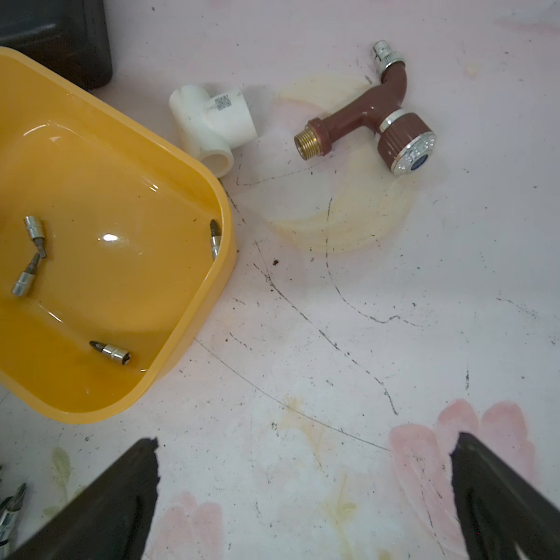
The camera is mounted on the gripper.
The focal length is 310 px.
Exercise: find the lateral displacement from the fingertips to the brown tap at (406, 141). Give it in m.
0.074 m right
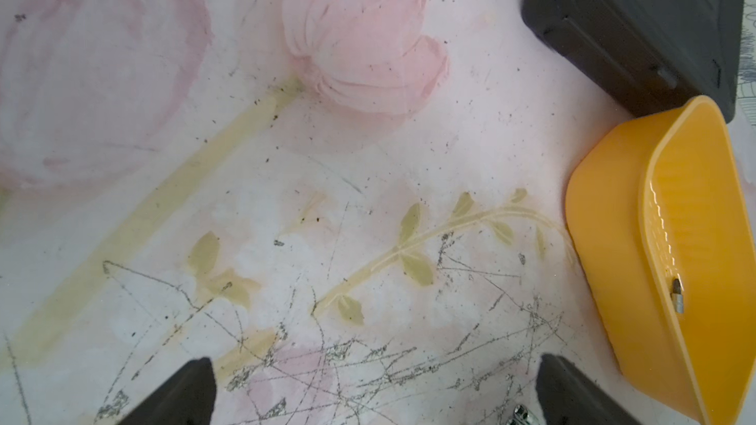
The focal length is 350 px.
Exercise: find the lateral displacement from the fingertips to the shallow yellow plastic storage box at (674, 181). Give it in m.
0.290 m right
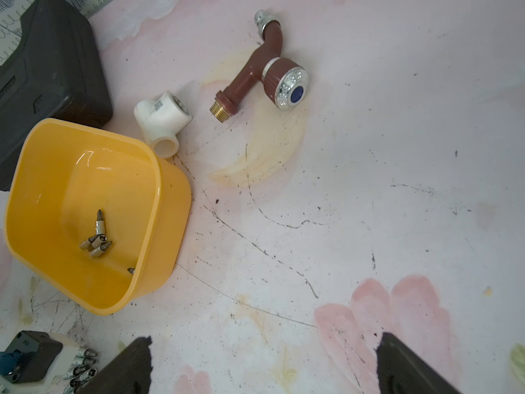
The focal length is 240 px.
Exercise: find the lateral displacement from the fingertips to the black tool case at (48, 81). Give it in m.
0.274 m left
